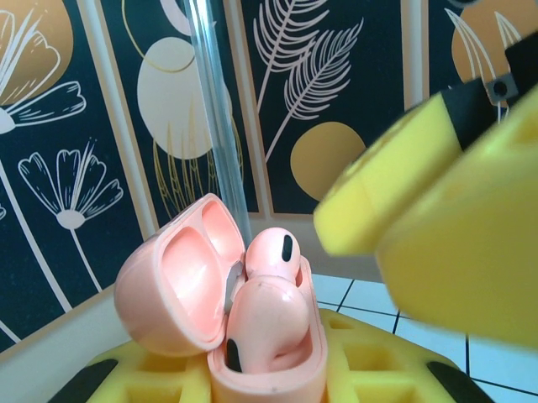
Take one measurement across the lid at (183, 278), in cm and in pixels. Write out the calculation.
True size ≈ 2.3 cm
Edge pixels: (151, 237), (225, 332)
Apparent size = √((225 − 151)² + (332 − 237)²) = 120 px
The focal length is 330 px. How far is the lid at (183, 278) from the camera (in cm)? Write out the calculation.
Distance = focal length × true size ÷ apparent size = 330 × 2.3 ÷ 120 = 6.3 cm
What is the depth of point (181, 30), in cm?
70.0
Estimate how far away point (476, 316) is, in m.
0.048
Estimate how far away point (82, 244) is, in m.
0.529
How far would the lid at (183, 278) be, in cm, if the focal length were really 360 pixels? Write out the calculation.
Distance = focal length × true size ÷ apparent size = 360 × 2.3 ÷ 120 = 6.9 cm
